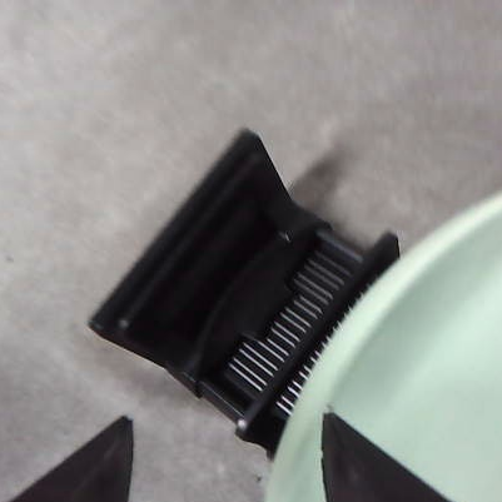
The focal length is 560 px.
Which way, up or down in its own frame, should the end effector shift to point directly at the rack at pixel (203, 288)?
down

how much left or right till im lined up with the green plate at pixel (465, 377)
right 7.1 cm

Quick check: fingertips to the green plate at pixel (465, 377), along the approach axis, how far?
4.4 cm

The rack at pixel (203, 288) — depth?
27.4 cm

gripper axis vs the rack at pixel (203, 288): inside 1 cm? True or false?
false

